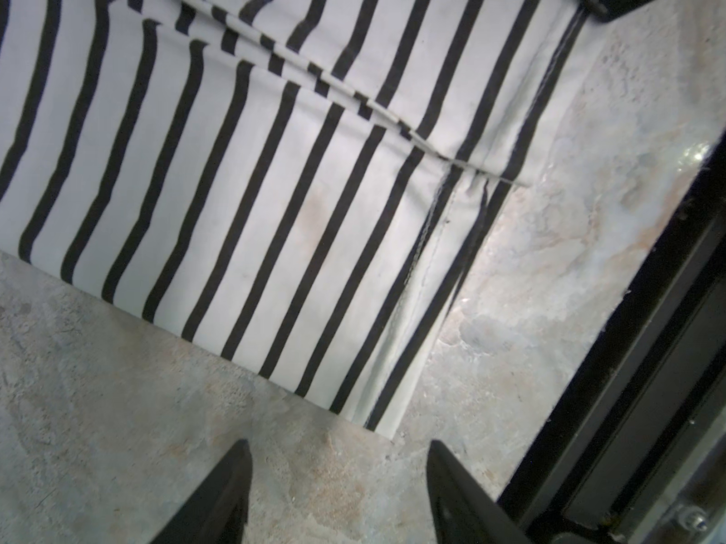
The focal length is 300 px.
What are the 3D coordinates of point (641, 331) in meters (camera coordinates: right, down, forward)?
(0.127, 0.025, 0.150)

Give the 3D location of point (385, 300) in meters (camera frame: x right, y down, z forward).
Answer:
(0.009, 0.012, 0.141)

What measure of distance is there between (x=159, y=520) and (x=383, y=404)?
13.1cm

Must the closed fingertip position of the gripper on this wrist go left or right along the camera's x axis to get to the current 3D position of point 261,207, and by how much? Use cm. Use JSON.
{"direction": "left", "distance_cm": 3.6}

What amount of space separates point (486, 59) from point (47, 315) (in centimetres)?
21.8

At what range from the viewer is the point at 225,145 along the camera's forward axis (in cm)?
12.5

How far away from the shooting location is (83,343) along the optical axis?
0.13 m

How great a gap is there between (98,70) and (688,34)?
23.6 cm

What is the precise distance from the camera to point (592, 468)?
0.524 ft

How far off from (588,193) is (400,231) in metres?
0.08

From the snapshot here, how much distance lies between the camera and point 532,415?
0.16m

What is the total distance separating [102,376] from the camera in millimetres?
135

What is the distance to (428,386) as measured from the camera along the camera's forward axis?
149 millimetres

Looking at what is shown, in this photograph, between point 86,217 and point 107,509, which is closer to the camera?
point 86,217

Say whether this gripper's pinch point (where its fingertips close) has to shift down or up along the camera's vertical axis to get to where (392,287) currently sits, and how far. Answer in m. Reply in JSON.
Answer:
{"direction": "up", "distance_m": 0.046}

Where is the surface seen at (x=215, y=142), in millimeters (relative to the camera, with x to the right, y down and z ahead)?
(-62, -51, 124)

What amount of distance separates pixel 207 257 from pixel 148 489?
0.12m

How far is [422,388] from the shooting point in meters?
0.15

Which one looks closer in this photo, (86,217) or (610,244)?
(86,217)

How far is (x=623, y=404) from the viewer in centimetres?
15.6

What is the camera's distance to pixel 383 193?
0.438 feet

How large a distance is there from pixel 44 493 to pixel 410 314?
0.674 ft

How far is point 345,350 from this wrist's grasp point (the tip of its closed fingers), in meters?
0.05

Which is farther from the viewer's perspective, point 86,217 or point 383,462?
point 383,462

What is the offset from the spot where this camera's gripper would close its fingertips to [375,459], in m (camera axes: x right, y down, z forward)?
(0.014, 0.036, 0.060)
